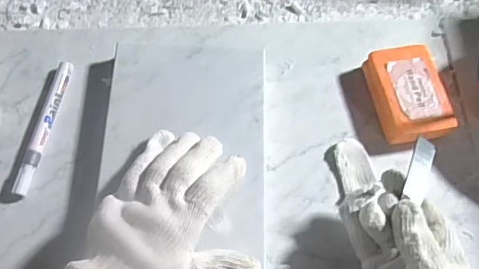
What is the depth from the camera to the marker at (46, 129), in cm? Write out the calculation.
Edges: (68, 61), (17, 197)
Actual span across the line of sight ≈ 14.5 cm
Span in the image = sqrt((68 - 17)^2 + (197 - 61)^2) = 145 px
Focal length ≈ 470 px
Depth = focal length * actual span / span in the image = 470 * 14.5 / 145 = 47.0 cm
